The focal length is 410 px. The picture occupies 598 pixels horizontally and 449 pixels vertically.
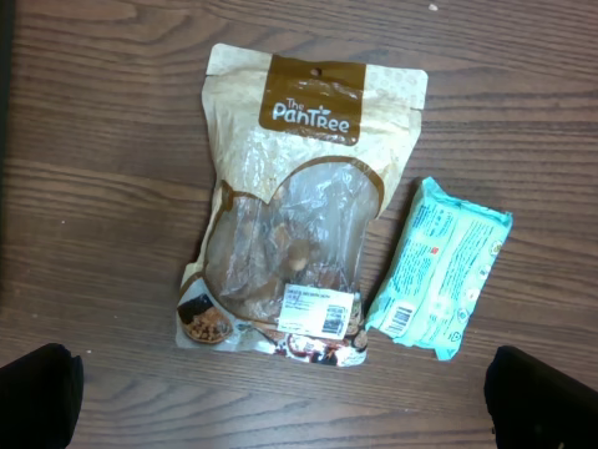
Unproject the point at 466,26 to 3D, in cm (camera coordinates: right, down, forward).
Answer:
(12.7, -15.0, 31.5)

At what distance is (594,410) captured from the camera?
6.7 centimetres

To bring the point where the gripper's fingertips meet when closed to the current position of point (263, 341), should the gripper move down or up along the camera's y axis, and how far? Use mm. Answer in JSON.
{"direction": "down", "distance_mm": 53}

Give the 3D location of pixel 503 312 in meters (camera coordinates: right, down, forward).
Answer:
(0.168, 0.072, 0.344)

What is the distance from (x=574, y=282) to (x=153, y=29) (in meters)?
0.389

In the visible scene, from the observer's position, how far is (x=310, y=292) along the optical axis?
287mm

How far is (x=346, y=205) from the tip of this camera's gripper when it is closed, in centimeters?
20.4

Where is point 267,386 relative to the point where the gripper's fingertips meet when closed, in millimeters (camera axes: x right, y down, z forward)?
(-19, 99, 237)

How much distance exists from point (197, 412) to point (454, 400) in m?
0.216

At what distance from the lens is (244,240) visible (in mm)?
284

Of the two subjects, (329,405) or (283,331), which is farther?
(329,405)

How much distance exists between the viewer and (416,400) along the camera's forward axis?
0.346 metres

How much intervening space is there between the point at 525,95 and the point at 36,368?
36.1 centimetres

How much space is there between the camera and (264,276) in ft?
0.945

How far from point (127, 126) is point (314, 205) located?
0.153 meters

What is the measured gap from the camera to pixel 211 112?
28.3cm

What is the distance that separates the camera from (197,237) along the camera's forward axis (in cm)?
31.2

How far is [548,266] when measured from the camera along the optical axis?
0.343 metres

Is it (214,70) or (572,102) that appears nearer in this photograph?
(214,70)

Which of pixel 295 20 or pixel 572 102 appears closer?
pixel 295 20

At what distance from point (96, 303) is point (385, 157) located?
248 millimetres

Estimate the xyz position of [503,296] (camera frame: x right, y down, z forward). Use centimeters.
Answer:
(16.7, 5.9, 34.2)

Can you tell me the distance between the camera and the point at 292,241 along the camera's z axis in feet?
0.947

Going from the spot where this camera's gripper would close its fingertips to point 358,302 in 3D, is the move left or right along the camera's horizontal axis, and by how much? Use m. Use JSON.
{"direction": "right", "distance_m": 0.050}

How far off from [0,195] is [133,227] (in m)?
0.102
